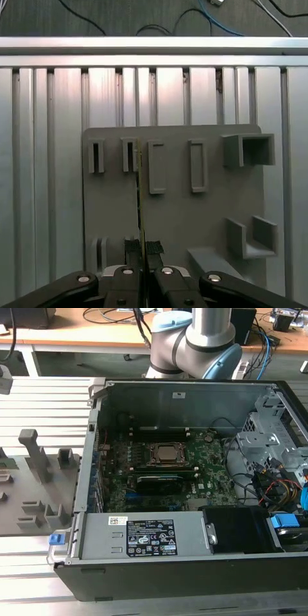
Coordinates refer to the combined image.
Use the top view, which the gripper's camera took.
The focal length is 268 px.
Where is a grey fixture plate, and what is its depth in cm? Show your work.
Location: (180, 227)
Endpoints: (84, 207), (262, 204)
Span in the image = sqrt((262 - 84)^2 + (207 - 204)^2) = 178 px
Physical span: about 20.6 cm
Distance = focal length * physical span / span in the image = 268 * 20.6 / 178 = 31.0 cm
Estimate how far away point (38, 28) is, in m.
1.139
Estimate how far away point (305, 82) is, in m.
0.320
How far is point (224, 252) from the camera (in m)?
0.306
